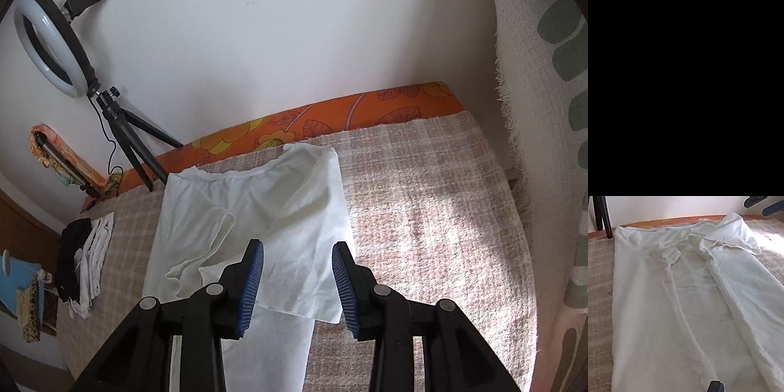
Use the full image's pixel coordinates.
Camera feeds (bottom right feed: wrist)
If I'm looking through this camera, how far away is the point at (x=718, y=346) in centimeters? 22.4 cm or so.
In three-dimensional space, how far apart are the white shirt at pixel (x=692, y=312) and the point at (x=718, y=346) in centimeters? Roughly 6.1 cm in a straight line.
Please tell me the depth of the white shirt at pixel (x=692, y=312) as seen from the camera. (in centimeters) Roughly 27.1 cm.
Depth of the point at (x=609, y=355) from the viewer in centimeters? Maybe 22.8 cm.
Is the distance from the camera to the point at (x=596, y=375) greater than the distance to the point at (x=617, y=197)? no
From the camera's point of view, how much farther is the point at (x=662, y=207) than the point at (x=622, y=305) in centimeters? 31.8 cm farther.
Find the distance between the point at (x=762, y=267) and the camera. (in centimeters) It's 36.1 cm away.
